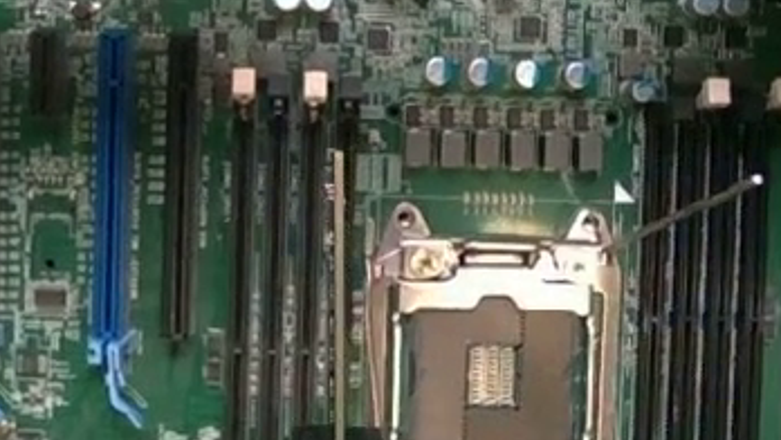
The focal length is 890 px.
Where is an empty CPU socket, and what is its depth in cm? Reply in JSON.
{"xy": [494, 349], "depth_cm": 26.9}
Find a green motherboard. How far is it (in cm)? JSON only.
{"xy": [546, 23], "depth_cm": 26.9}
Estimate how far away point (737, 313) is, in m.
0.267
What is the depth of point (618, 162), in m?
0.269
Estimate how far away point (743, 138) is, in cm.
26.7
